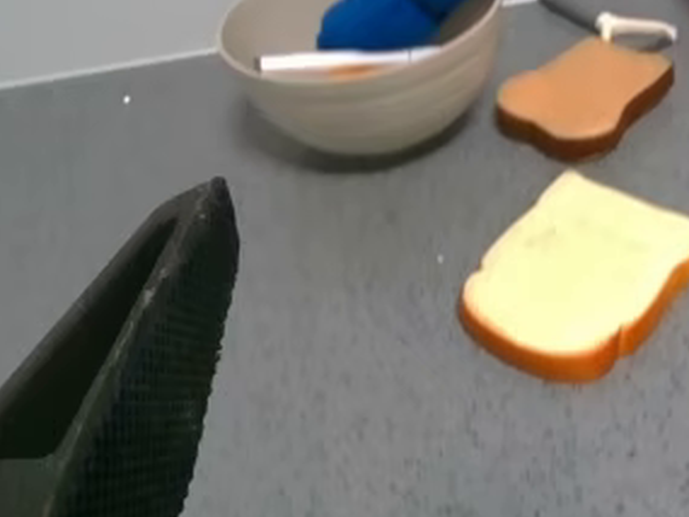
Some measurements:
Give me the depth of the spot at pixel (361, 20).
57.4 centimetres

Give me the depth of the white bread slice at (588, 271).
41.6 centimetres

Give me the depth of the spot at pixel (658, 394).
37.5 centimetres

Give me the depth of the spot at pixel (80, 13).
73.7 centimetres

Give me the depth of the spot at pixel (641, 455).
35.4 centimetres

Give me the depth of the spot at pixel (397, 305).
45.9 centimetres

